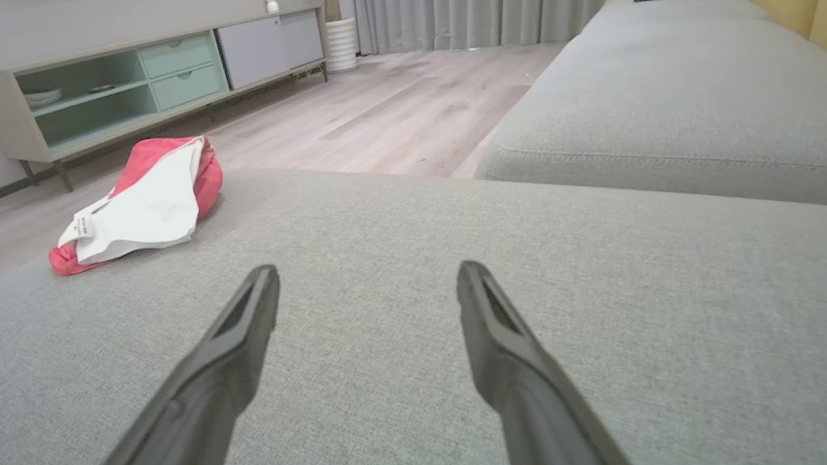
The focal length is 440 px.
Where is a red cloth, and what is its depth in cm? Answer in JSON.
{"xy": [148, 151], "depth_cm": 49.8}
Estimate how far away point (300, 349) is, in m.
0.26
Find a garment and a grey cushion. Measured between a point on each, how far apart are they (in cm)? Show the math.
Garment: at (164, 196), depth ≈ 41.1 cm
Grey cushion: at (730, 317), depth ≈ 22.3 cm
Gap across the image ≈ 38.3 cm
Depth gap = 41.1 - 22.3 = 18.8 cm
Distance = sqrt(gap across the image^2 + depth gap^2) = sqrt(38.3^2 + 18.8^2) = 42.7 cm
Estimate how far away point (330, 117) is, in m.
2.31
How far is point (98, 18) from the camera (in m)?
2.16
